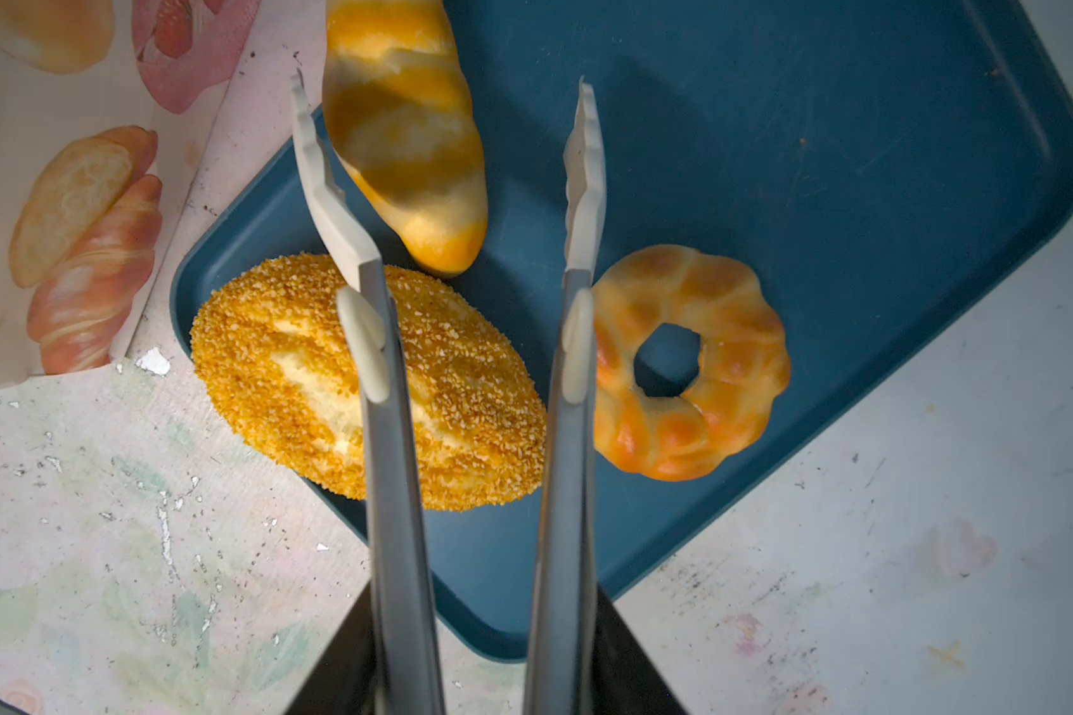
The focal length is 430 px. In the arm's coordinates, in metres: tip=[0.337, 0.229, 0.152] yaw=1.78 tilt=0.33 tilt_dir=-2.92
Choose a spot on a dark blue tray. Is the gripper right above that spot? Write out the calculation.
Dark blue tray: at (834, 103)
Spot straight below the gripper: (471, 455)
Gap right in the image ≈ 0.171 m
Gap up in the image ≈ 0.145 m
Image right, in the arm's axes = (cos(yaw), sin(yaw)) = (cos(1.78), sin(1.78)) = (-0.208, 0.978)
Image up, in the arm's axes = (-sin(yaw), cos(yaw)) = (-0.978, -0.208)
Move = gap right · image right + gap up · image up = 0.171 · (-0.208, 0.978) + 0.145 · (-0.978, -0.208) = (-0.177, 0.137) m
New position = tip + move = (0.337, 0.229) + (-0.177, 0.137) = (0.160, 0.366) m
Distance to move = √((-0.177)² + 0.137²) = 0.224 m
Lined up (within 0.02 m)? 0.224 ≥ 0.02, so no
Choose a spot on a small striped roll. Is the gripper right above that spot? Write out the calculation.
Small striped roll: at (395, 95)
Spot straight below the gripper: (471, 455)
Gap right in the image ≈ -0.028 m
Gap up in the image ≈ 0.132 m
Image right, in the arm's axes = (cos(yaw), sin(yaw)) = (cos(1.78), sin(1.78)) = (-0.208, 0.978)
Image up, in the arm's axes = (-sin(yaw), cos(yaw)) = (-0.978, -0.208)
Move = gap right · image right + gap up · image up = -0.028 · (-0.208, 0.978) + 0.132 · (-0.978, -0.208) = (-0.123, -0.055) m
New position = tip + move = (0.337, 0.229) + (-0.123, -0.055) = (0.214, 0.174) m
Distance to move = √((-0.123)² + (-0.055)²) = 0.135 m
Lined up (within 0.02 m)? 0.135 ≥ 0.02, so no
